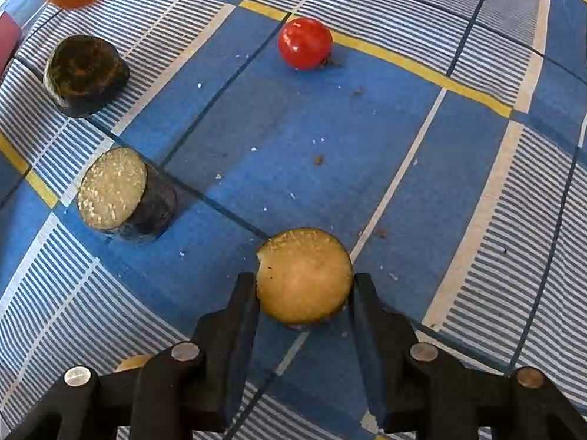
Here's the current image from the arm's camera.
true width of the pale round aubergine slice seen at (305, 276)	31 millimetres
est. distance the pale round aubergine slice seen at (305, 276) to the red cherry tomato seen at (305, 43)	107 millimetres
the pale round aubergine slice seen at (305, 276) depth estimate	108 millimetres
